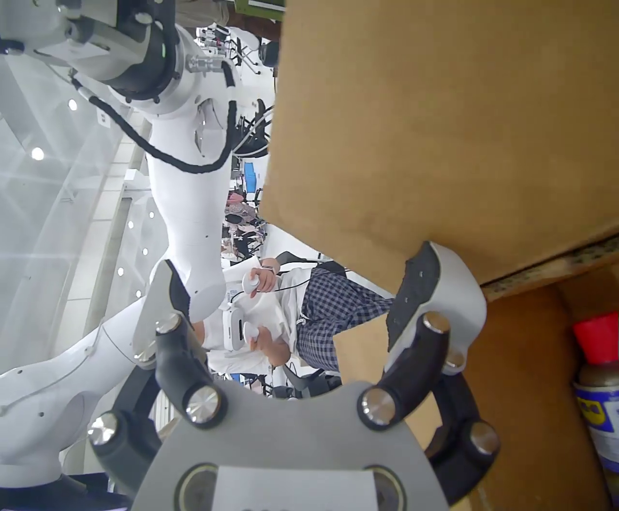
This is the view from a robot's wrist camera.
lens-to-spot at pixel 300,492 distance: 4.1 centimetres
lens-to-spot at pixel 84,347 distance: 32.1 centimetres
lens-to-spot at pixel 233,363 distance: 91.8 centimetres
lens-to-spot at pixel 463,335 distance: 7.4 centimetres
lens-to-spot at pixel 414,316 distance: 7.7 centimetres
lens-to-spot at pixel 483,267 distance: 10.2 centimetres
